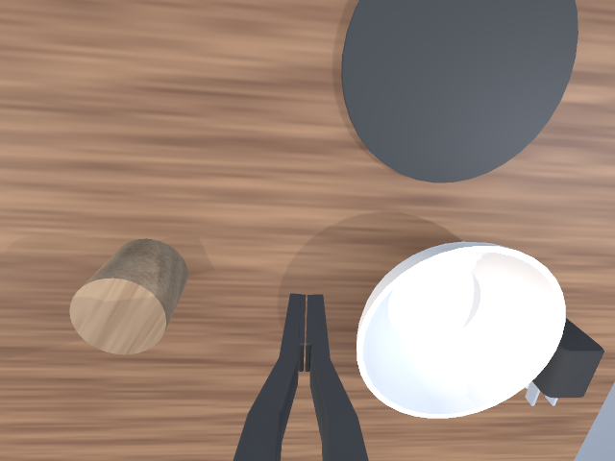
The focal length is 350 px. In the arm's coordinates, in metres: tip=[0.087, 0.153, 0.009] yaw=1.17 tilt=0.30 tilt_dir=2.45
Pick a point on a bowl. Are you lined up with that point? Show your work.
Bowl: at (458, 329)
Going straight down, the gripper lands at: (300, 255)
Offset right in the picture ≈ 0.094 m
Offset up in the picture ≈ -0.047 m
Picture right, in the arm's axes = (cos(yaw), sin(yaw)) = (cos(1.17), sin(1.17)) = (0.390, 0.921)
Picture up, in the arm's axes = (-sin(yaw), cos(yaw)) = (-0.921, 0.390)
Move = offset right · picture right + offset up · picture up = 0.094 · (0.390, 0.921) + (-0.047) · (-0.921, 0.390) = (0.080, 0.068) m
Goal = tip + move = (0.087, 0.153) + (0.080, 0.068) = (0.167, 0.221) m
Distance to move = √(0.080² + 0.068²) = 0.105 m
Lined up (within 0.02 m)? 0.105 ≥ 0.02, so no
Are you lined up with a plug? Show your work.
Plug: at (567, 367)
Going straight down, the gripper lands at: (300, 255)
Offset right in the picture ≈ 0.134 m
Offset up in the picture ≈ -0.045 m
Picture right, in the arm's axes = (cos(yaw), sin(yaw)) = (cos(1.17), sin(1.17)) = (0.390, 0.921)
Picture up, in the arm's axes = (-sin(yaw), cos(yaw)) = (-0.921, 0.390)
Move = offset right · picture right + offset up · picture up = 0.134 · (0.390, 0.921) + (-0.045) · (-0.921, 0.390) = (0.094, 0.106) m
Goal = tip + move = (0.087, 0.153) + (0.094, 0.106) = (0.181, 0.259) m
Distance to move = √(0.094² + 0.106²) = 0.142 m
Lined up (within 0.02 m)? 0.142 ≥ 0.02, so no
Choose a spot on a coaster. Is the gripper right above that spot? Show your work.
Coaster: at (455, 80)
Going straight down, the gripper lands at: (300, 255)
Offset right in the picture ≈ 0.066 m
Offset up in the picture ≈ 0.087 m
Picture right, in the arm's axes = (cos(yaw), sin(yaw)) = (cos(1.17), sin(1.17)) = (0.390, 0.921)
Picture up, in the arm's axes = (-sin(yaw), cos(yaw)) = (-0.921, 0.390)
Move = offset right · picture right + offset up · picture up = 0.066 · (0.390, 0.921) + 0.087 · (-0.921, 0.390) = (-0.054, 0.095) m
Goal = tip + move = (0.087, 0.153) + (-0.054, 0.095) = (0.033, 0.248) m
Distance to move = √((-0.054)² + 0.095²) = 0.109 m
Lined up (within 0.02 m)? 0.109 ≥ 0.02, so no
